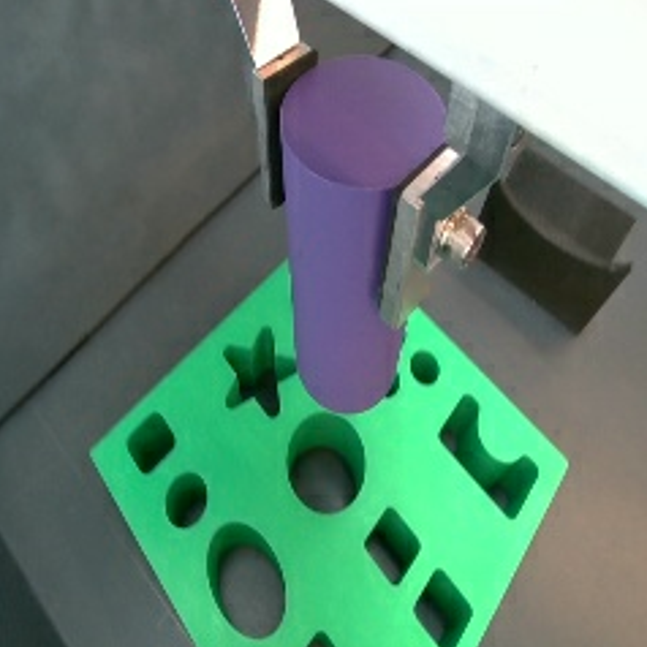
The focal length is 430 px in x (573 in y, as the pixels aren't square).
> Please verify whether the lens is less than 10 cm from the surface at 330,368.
no
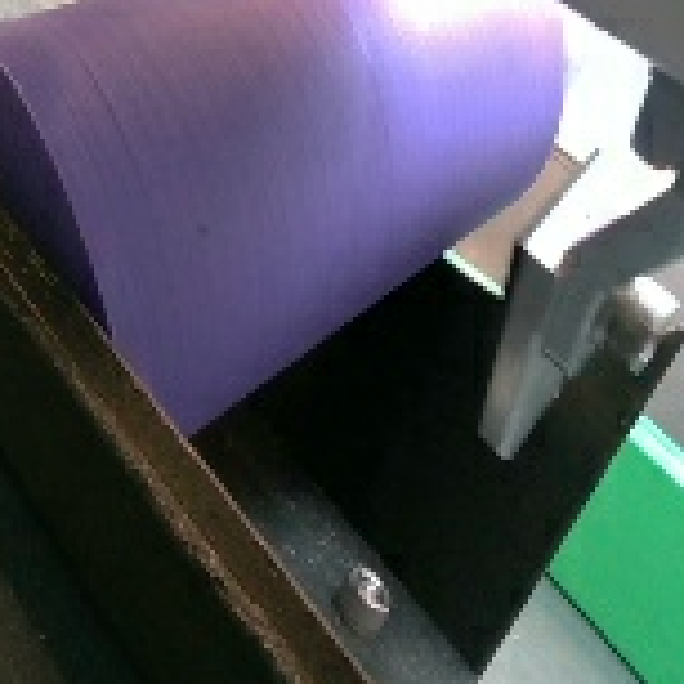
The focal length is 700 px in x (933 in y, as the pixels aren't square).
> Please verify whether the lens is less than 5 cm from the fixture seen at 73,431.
no
